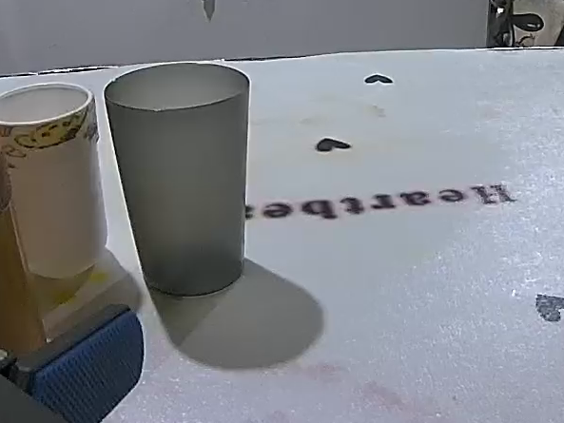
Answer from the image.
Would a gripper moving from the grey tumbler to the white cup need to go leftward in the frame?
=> yes
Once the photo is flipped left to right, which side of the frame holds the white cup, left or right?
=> right
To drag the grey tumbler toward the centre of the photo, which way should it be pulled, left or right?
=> right
